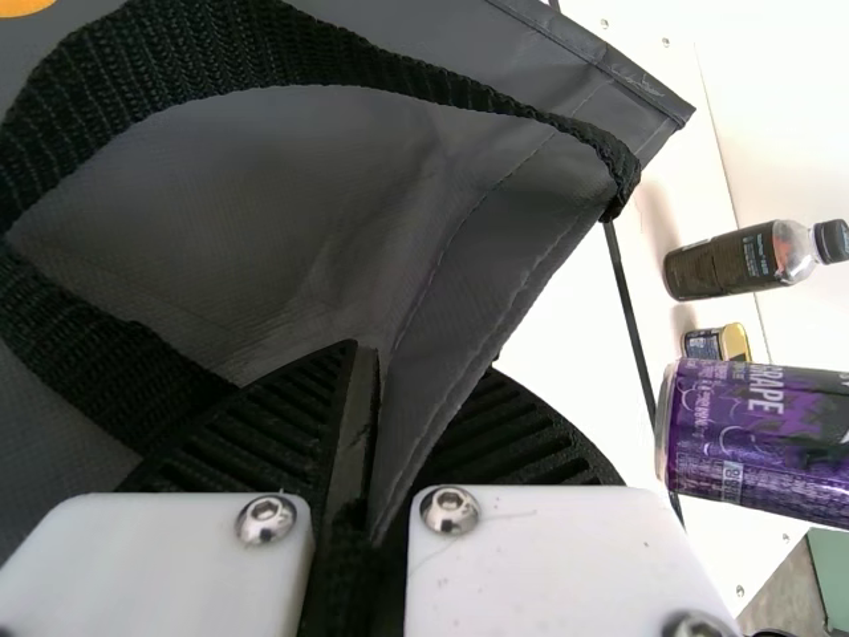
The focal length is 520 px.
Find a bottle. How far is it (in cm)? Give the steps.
Location: (767, 255)
Edges: (752, 227), (762, 290)
Span in the image = sqrt((762 - 752)**2 + (290 - 227)**2) = 64 px
Physical span ~ 6.3 cm
Depth = focal length * physical span / span in the image = 520 * 6.3 / 64 = 51.2 cm
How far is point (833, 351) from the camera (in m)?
0.650
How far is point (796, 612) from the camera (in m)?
1.789
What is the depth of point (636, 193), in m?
0.574
